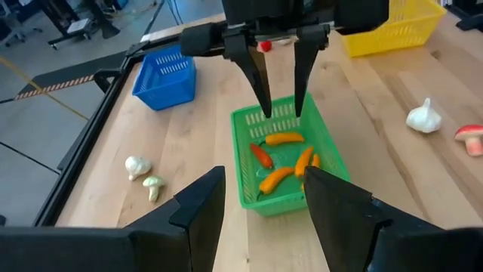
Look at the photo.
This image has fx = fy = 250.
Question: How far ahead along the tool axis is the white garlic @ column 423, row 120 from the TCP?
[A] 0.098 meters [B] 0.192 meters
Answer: B

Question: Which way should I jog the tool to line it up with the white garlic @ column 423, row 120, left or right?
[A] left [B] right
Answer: B

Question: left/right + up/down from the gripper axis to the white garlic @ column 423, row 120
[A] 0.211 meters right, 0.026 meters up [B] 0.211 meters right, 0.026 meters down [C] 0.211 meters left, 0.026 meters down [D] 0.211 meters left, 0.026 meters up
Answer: B

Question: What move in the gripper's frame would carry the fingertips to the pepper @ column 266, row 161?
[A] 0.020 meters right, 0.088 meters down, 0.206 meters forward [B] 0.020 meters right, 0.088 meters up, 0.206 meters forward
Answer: A

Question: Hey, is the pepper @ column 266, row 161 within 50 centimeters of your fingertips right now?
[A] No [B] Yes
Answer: B

